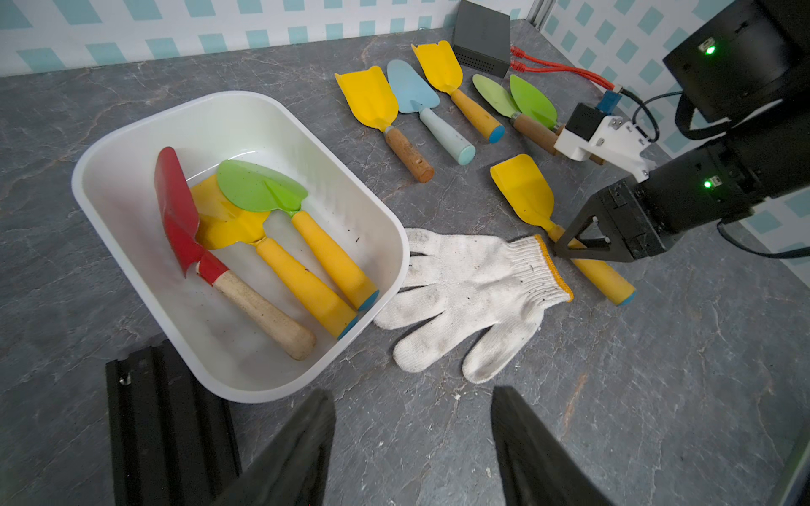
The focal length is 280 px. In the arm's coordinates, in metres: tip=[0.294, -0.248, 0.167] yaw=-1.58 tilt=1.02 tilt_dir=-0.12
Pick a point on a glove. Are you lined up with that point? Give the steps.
Glove: pixel (464, 284)
Where the gripper would land, going straight down: (374, 416)
Offset right in the picture ~ 0.085 m
Offset up in the picture ~ 0.109 m
Picture right, in the arm's axes = (cos(yaw), sin(yaw)) = (cos(-1.58), sin(-1.58)) = (-0.009, -1.000)
Picture up, in the arm's axes = (-sin(yaw), cos(yaw)) = (1.000, -0.009)
Move = offset right * picture right + offset up * picture up = 0.085 * (-0.009, -1.000) + 0.109 * (1.000, -0.009) = (0.108, -0.086) m
Goal = tip + move = (0.294, -0.248) + (0.108, -0.086) = (0.402, -0.334) m
Length of the move = sqrt(0.108**2 + (-0.086)**2) = 0.138 m
Lined up (within 0.02 m)? 0.138 >= 0.02, so no
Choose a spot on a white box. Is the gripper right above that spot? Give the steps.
White box: pixel (263, 118)
Where the gripper would land, going straight down: (374, 416)
Offset right in the picture ~ -0.130 m
Offset up in the picture ~ 0.246 m
Picture right, in the arm's axes = (cos(yaw), sin(yaw)) = (cos(-1.58), sin(-1.58)) = (-0.009, -1.000)
Picture up, in the arm's axes = (-sin(yaw), cos(yaw)) = (1.000, -0.009)
Move = offset right * picture right + offset up * picture up = -0.130 * (-0.009, -1.000) + 0.246 * (1.000, -0.009) = (0.247, 0.128) m
Goal = tip + move = (0.294, -0.248) + (0.247, 0.128) = (0.541, -0.120) m
Length of the move = sqrt(0.247**2 + 0.128**2) = 0.278 m
Lined up (within 0.02 m)? 0.278 >= 0.02, so no
